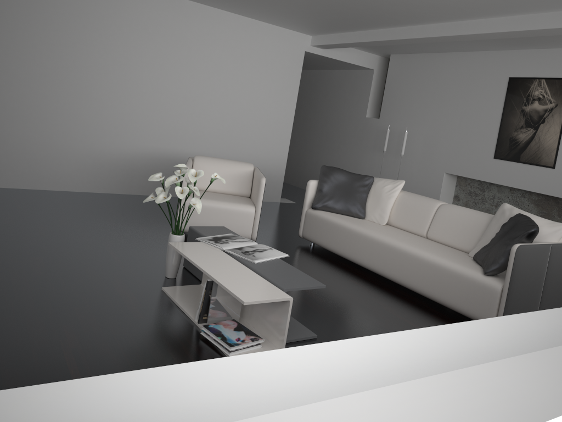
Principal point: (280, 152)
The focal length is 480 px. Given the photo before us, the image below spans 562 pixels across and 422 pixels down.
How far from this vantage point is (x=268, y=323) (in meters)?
2.63

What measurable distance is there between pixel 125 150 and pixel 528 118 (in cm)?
479

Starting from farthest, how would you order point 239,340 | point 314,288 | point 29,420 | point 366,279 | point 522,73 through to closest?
point 522,73 > point 366,279 > point 314,288 > point 239,340 > point 29,420

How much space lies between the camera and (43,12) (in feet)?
17.1

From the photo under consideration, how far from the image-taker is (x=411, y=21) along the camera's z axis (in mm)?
5290

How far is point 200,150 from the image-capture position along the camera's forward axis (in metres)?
6.41

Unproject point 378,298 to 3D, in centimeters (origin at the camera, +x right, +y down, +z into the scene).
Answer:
(74, 110, 367)

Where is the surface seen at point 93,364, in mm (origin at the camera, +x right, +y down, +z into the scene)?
(-837, 942, 2152)

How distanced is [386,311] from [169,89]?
12.8ft

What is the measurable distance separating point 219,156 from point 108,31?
2.11m

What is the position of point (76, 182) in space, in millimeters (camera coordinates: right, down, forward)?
(-2391, 347, 5637)

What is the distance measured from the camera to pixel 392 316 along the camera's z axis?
3337 mm

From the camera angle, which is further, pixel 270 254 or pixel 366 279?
pixel 366 279

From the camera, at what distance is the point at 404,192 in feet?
15.8

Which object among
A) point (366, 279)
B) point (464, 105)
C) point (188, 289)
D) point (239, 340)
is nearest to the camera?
point (239, 340)

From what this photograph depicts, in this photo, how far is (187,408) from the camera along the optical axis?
541 mm

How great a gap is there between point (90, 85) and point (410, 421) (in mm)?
5689

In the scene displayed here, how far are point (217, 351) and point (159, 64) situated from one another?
4.26 m

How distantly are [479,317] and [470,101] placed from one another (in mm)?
3662

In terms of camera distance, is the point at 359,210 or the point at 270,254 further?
the point at 359,210

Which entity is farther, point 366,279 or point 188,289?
point 366,279

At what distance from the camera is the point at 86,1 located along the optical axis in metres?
5.42

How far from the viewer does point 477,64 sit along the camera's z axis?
6252 millimetres
